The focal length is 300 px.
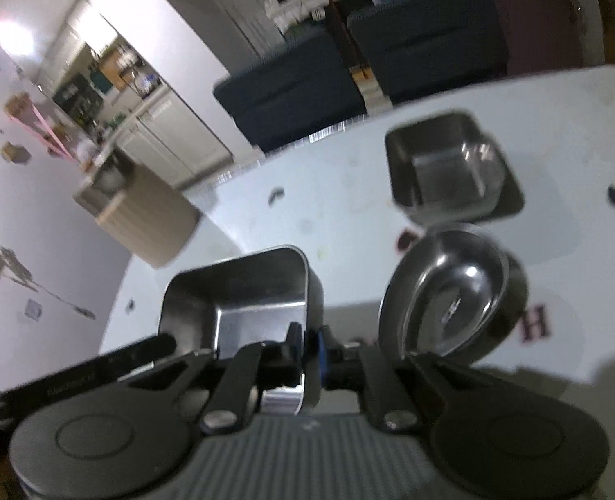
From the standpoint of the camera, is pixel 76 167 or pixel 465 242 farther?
pixel 76 167

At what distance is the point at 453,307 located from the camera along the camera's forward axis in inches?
8.29

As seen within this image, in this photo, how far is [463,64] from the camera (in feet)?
1.931

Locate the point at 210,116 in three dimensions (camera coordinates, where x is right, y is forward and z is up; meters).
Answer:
(-0.743, 2.116, 1.031)

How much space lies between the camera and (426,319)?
0.712 feet

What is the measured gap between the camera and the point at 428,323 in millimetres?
216

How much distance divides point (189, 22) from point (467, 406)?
224.1 centimetres

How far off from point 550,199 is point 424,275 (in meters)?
0.153

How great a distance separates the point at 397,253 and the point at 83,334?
3.455ft

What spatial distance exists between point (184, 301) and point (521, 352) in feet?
0.764

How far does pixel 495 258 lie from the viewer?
0.602 ft

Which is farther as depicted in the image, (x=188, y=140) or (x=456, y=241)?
(x=188, y=140)

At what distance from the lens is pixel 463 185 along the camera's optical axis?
0.276 m

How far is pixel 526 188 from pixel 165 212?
511 millimetres

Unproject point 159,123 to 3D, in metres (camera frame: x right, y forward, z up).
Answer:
(-1.263, 2.240, 1.096)

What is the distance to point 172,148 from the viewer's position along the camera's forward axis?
248.5 centimetres

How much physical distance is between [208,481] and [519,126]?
0.410 metres

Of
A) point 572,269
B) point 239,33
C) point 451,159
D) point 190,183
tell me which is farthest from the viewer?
point 190,183

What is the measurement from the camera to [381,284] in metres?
0.266

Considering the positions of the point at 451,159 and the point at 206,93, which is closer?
the point at 451,159

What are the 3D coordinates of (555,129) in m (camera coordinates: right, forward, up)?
(0.289, 0.248, 0.147)

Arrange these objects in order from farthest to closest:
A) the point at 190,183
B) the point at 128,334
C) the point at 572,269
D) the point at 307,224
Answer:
the point at 190,183 → the point at 128,334 → the point at 307,224 → the point at 572,269

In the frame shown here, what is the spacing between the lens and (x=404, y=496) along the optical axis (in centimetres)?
3.7
